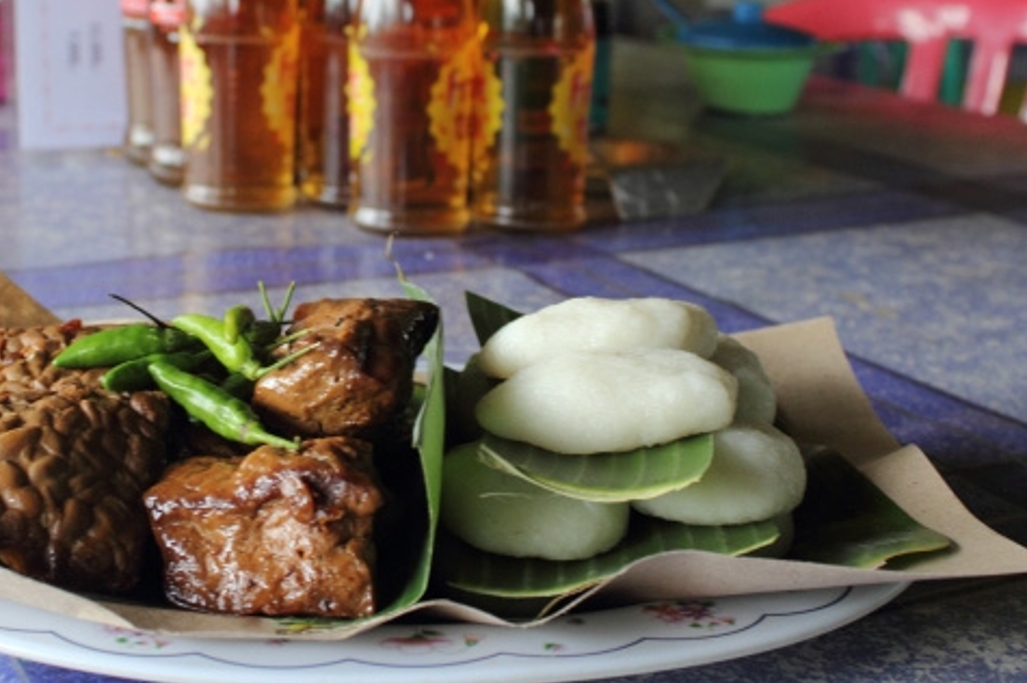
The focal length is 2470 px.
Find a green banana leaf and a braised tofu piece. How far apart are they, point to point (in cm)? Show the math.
Green banana leaf: pixel (818, 530), depth ~ 58.7 cm
Braised tofu piece: pixel (271, 530), depth ~ 55.1 cm
Gap across the image ~ 12.9 cm
Depth gap = 58.7 - 55.1 = 3.6 cm
Straight-line distance = sqrt(gap across the image**2 + depth gap**2) = sqrt(12.9**2 + 3.6**2) = 13.4 cm
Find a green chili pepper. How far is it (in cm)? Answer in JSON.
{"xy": [215, 407], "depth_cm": 59.1}
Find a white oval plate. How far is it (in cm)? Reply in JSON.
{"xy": [355, 653], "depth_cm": 52.1}
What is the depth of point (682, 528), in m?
0.561
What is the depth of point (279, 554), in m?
0.547
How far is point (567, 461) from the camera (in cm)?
56.1
